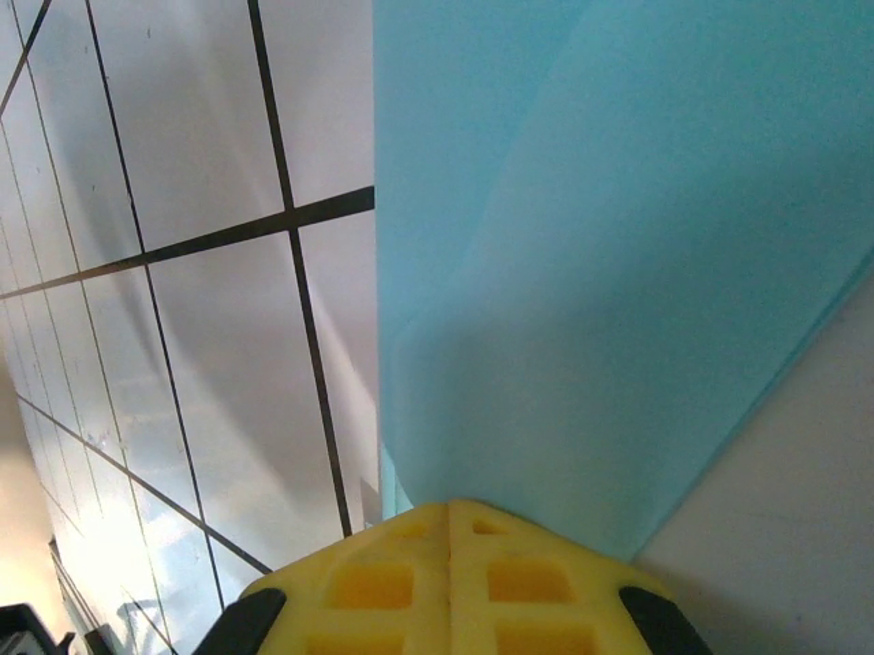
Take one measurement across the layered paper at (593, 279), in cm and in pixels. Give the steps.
True size ≈ 6.8 cm
Opposite edges: (377, 279), (858, 279)
Size in the image = 858 - 377 = 481 px
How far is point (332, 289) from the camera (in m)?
0.107
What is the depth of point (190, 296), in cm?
16.1
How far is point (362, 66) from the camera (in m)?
0.087
